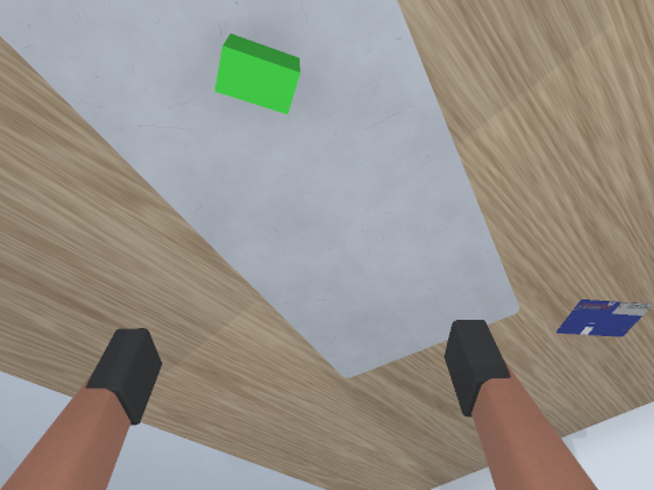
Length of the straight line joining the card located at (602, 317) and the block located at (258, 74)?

17.3 in.

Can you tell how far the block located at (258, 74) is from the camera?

8.7 in.

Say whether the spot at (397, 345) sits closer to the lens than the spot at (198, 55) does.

No.

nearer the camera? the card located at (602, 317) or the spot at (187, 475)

The card located at (602, 317).

